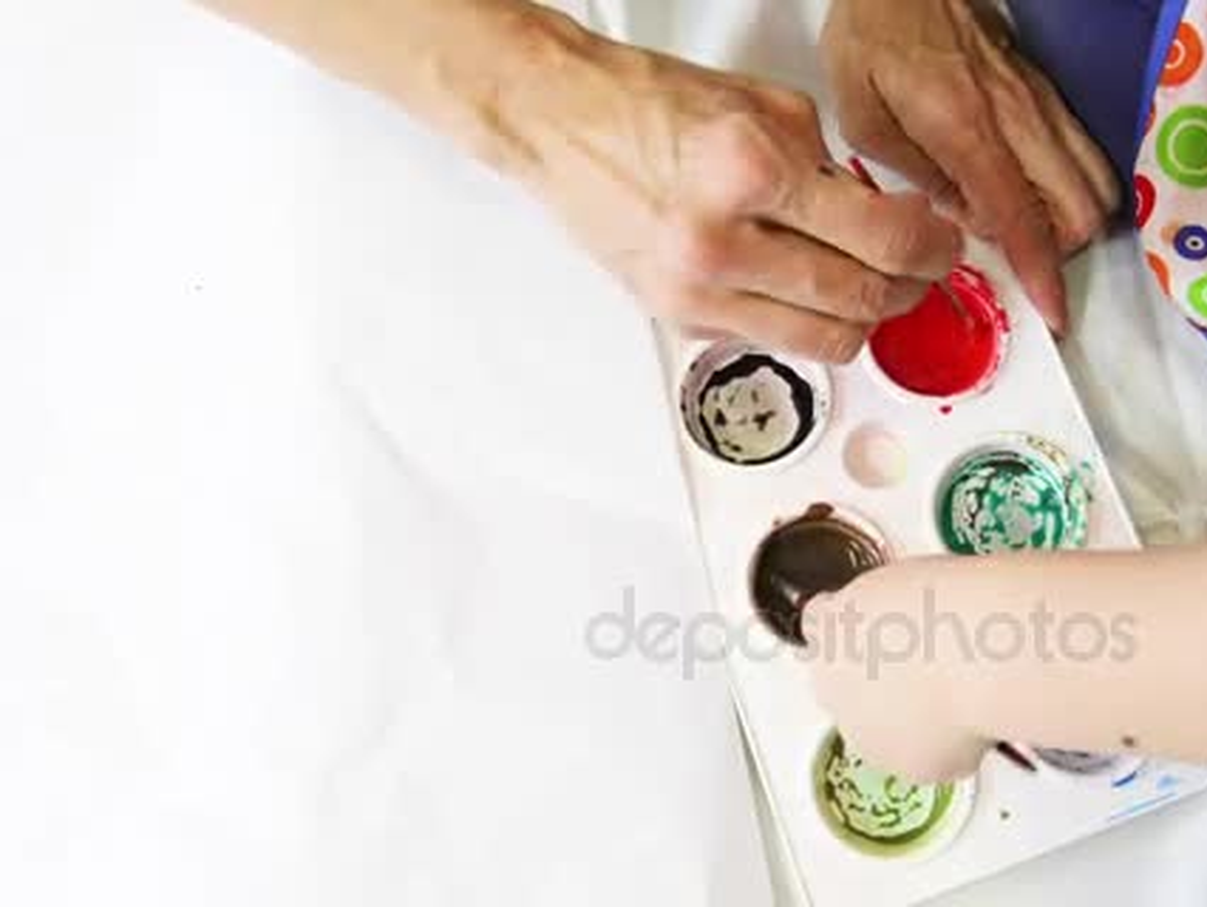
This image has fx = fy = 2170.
Figure out the length of the paint pot near 885,806.
[A] 108 mm
[B] 222 mm
[C] 454 mm
[D] 53 mm
Answer:
[D] 53 mm
